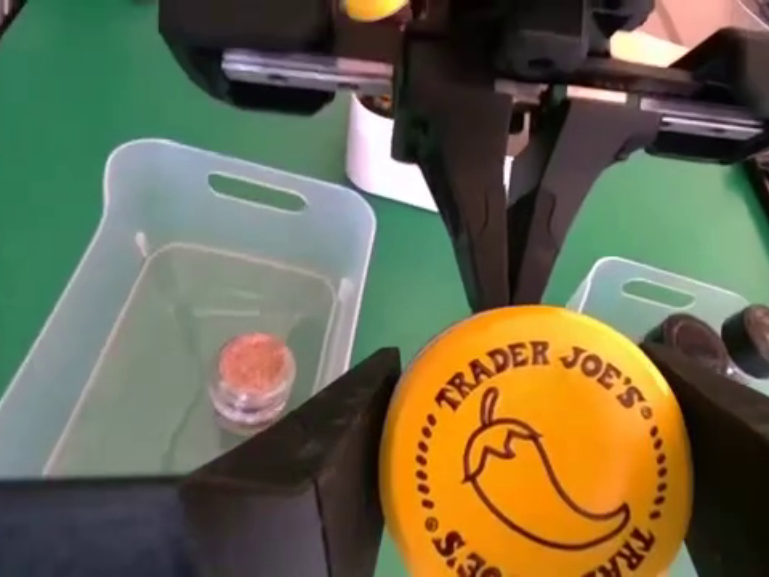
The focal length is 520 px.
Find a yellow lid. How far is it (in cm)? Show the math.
Location: (537, 483)
Opposite edges: (383, 441), (686, 441)
Apparent size = 686 - 383 = 303 px
Real size ~ 4.6 cm
Depth = focal length * real size / apparent size = 520 * 4.6 / 303 = 7.9 cm
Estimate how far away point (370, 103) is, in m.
0.35
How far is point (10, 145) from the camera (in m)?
0.34
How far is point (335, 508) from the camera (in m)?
0.07
